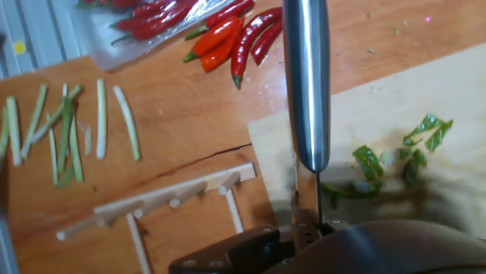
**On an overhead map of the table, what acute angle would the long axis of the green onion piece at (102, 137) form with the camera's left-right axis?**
89°

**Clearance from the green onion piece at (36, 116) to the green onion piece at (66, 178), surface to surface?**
5.4 cm

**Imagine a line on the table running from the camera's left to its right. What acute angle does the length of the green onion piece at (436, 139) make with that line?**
53°

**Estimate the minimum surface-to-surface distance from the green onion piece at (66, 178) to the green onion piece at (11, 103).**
5.6 cm

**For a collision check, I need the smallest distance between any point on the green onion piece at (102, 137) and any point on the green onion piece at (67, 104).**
3.1 cm

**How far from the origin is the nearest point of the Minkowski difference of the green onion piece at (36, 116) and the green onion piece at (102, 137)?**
7.4 cm

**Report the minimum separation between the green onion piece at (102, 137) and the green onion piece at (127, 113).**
1.3 cm

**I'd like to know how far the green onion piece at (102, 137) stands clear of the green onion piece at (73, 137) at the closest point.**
2.7 cm

